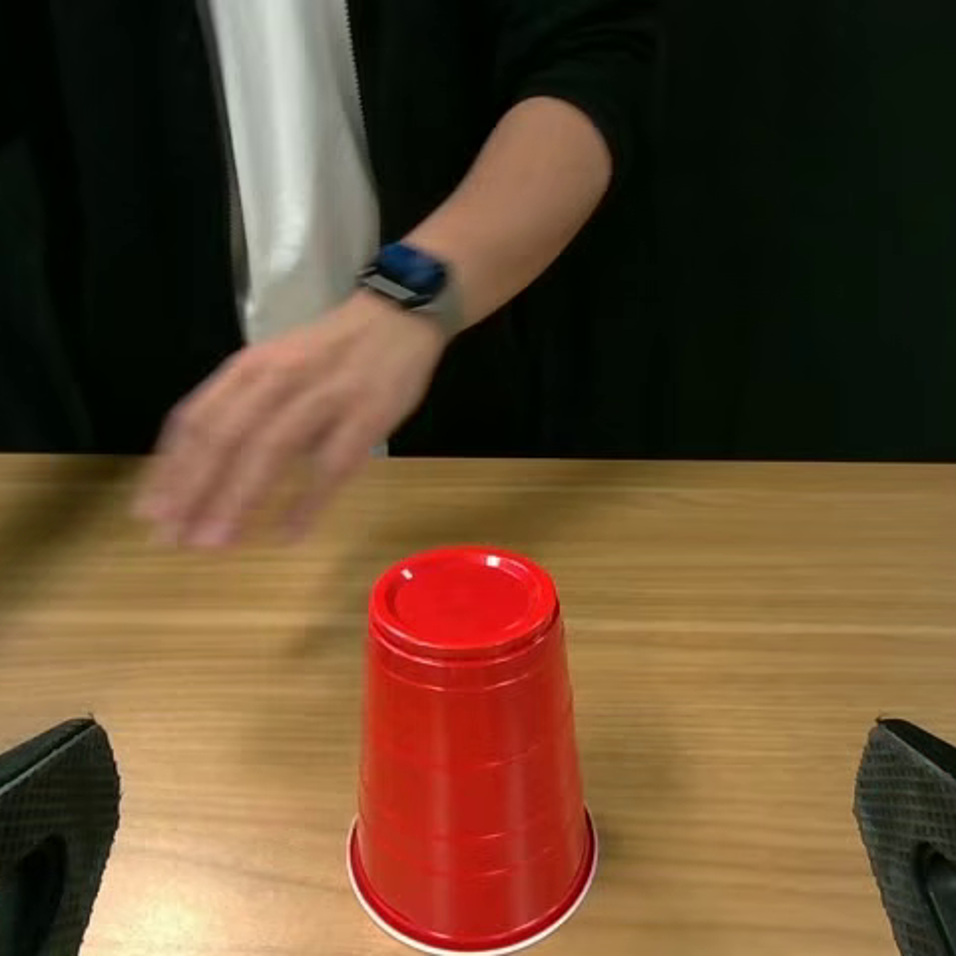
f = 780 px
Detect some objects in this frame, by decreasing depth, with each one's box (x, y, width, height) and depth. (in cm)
1. smartwatch: [358, 243, 106, 96], 41.3 cm
2. red plastic cup: [349, 548, 249, 406], 24.7 cm

